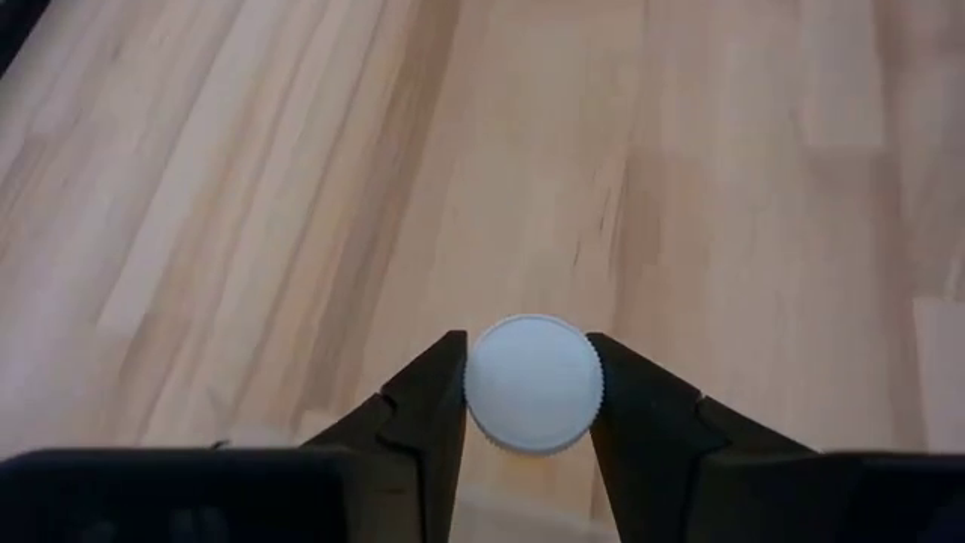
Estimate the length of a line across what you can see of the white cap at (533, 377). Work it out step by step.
True size ≈ 2.6 cm
Opposite edges: (533, 315), (533, 453)
Size in pixels = 453 − 315 = 138 px
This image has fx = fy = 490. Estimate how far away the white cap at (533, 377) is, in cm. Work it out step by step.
Depth = focal length × true size ÷ size in pixels = 490 × 2.6 ÷ 138 = 9.2 cm
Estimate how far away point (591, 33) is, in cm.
28.6
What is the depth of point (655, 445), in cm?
7.0
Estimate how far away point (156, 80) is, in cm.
28.0
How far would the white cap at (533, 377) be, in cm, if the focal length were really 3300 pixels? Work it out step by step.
Depth = focal length × true size ÷ size in pixels = 3300 × 2.6 ÷ 138 = 62.2 cm
